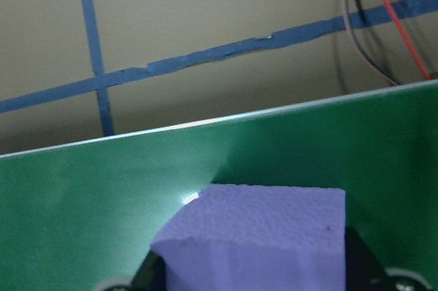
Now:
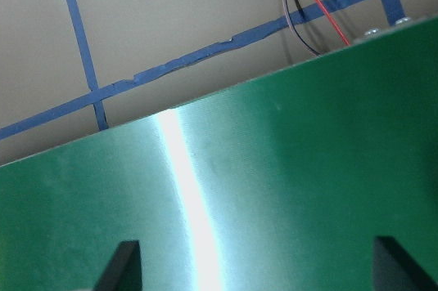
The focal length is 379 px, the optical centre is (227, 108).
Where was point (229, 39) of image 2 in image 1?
[268, 36]
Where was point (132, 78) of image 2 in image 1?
[145, 66]
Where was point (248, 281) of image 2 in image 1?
out of view
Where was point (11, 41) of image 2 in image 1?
[5, 5]
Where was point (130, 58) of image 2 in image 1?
[145, 43]
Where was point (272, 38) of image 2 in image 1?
[321, 40]
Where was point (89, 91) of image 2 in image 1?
[93, 76]
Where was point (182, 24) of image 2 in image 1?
[213, 10]
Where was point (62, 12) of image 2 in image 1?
out of view
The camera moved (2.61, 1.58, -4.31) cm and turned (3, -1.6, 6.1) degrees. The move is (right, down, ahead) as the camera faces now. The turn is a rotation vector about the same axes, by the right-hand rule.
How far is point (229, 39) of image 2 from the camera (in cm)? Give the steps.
Same point in image 1: (268, 36)
Lens distortion: small
Without the rotation = (268, 36) rotated by (-3, 1.6, -6.1) degrees = (272, 52)
Disparity in x = 272 - 229 = 43 px
Pixels from centre = 272 - 227 = 45 px
Depth = (focal length * move right - pixels from centre * move ahead) / disparity = (379 * 2.61 - 45 * (-4.31)) / 43 = (989.19 - (-193.95)) / 43 = 1183.14 / 43 = 27.5 cm
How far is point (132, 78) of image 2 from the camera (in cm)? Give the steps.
Same point in image 1: (145, 66)
Lens distortion: small
Without the rotation = (145, 66) rotated by (-3, 1.6, -6.1) degrees = (153, 94)
Disparity in x = 153 - 132 = 21 px
Pixels from centre = 153 - 227 = -74 px
Depth = (focal length * move right - pixels from centre * move ahead) / disparity = (379 * 2.61 - (-74) * (-4.31)) / 21 = (989.19 - 318.94) / 21 = 670.25 / 21 = 31.9 cm
